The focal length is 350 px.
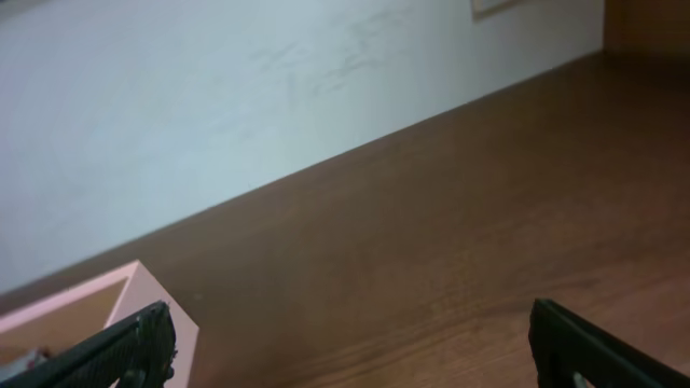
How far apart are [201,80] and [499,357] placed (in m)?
0.535

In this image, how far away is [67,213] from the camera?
1.969 feet

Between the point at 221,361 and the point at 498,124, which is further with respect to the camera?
the point at 498,124

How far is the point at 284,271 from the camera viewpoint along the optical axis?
0.412 meters

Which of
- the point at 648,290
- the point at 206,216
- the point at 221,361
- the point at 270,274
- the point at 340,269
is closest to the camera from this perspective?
the point at 648,290

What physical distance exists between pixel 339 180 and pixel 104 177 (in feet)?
1.302

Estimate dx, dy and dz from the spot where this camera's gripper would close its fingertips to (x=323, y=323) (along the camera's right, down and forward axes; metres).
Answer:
(-0.017, 0.088, 0.232)

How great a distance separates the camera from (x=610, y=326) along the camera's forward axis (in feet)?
0.781

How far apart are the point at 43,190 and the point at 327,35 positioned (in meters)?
0.532

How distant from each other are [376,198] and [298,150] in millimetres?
216

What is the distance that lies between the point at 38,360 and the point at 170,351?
14.44 inches

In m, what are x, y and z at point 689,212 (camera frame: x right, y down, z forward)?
(0.291, 0.017, 0.290)

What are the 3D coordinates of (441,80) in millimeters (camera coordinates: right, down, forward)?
(176, -199, 616)

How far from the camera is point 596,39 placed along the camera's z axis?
2.072 ft

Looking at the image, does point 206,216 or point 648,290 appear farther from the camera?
point 206,216

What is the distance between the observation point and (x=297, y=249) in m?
0.438

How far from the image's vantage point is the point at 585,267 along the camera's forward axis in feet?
0.922

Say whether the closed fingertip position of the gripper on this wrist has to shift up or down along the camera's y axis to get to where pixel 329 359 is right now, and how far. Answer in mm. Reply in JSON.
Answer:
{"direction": "down", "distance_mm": 105}

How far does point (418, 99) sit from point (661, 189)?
0.381m

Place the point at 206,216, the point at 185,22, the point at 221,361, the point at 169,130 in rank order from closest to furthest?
the point at 221,361 → the point at 185,22 → the point at 169,130 → the point at 206,216

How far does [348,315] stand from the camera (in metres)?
0.325

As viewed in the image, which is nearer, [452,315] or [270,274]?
[452,315]

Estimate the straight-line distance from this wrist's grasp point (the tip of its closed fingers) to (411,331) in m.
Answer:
0.216

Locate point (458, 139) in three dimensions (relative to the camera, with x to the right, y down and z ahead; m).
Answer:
(0.179, -0.081, 0.534)

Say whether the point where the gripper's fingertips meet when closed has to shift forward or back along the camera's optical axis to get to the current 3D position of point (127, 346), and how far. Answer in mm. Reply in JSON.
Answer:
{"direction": "back", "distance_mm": 20}

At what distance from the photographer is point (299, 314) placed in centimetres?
34.6

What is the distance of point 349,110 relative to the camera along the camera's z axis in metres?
0.613
